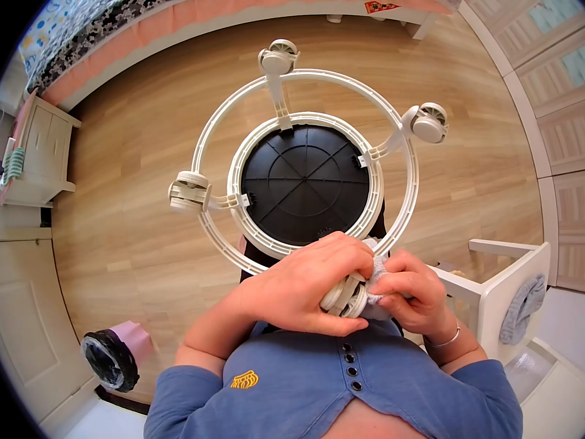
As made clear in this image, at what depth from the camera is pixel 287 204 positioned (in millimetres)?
343

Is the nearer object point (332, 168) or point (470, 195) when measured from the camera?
point (332, 168)

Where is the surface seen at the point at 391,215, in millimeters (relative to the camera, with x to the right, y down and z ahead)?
(389, -18, 823)

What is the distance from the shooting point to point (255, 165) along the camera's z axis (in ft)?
1.173

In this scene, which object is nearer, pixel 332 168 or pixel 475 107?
pixel 332 168

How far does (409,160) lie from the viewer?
24.2cm

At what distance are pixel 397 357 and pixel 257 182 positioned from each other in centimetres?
31.4

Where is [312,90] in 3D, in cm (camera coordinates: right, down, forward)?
(7.2, -53.3, 81.8)

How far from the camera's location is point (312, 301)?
0.176 m

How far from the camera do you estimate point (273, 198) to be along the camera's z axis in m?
0.347

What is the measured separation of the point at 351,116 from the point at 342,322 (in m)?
0.848

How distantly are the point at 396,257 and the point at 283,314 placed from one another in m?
0.114

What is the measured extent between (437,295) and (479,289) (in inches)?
16.06

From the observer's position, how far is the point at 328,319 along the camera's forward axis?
0.178 meters

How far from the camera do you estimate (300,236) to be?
0.339 meters

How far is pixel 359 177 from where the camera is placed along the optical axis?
1.114ft

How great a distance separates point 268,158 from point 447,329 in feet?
1.164

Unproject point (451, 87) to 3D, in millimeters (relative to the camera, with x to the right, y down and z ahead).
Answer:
(902, -785, 890)

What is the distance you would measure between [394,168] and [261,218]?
0.649 meters

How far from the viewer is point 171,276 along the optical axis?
0.810 m
